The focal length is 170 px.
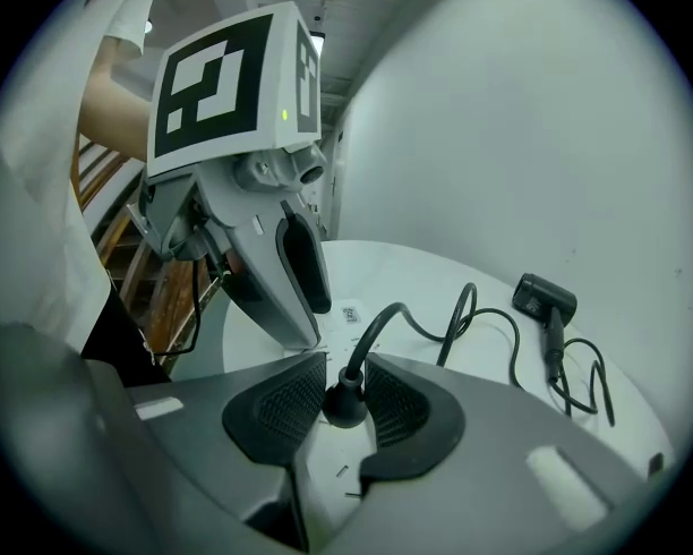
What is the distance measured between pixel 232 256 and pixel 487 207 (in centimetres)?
61.4

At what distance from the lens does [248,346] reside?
0.153 m

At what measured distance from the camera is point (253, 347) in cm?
15.2

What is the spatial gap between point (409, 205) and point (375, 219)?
0.443 m

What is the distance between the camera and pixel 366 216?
1.403 metres

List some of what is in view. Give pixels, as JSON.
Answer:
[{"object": "black hair dryer", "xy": [545, 297]}]

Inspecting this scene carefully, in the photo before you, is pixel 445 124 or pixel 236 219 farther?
pixel 445 124

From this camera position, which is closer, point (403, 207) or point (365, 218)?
point (403, 207)

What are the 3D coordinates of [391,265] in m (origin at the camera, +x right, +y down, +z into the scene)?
(0.098, -0.026, 0.366)

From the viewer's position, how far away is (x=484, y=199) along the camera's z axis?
16.13 inches

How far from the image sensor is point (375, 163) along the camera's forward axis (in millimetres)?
1158

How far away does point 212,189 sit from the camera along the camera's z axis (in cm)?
6.7

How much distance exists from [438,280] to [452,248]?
1.062 ft

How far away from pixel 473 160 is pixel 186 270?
5.910 ft

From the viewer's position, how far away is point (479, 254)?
17.68 inches

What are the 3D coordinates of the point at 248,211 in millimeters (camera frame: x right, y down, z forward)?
(-61, -41, 92)

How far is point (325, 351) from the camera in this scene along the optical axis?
131 mm

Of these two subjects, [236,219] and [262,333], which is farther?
[262,333]
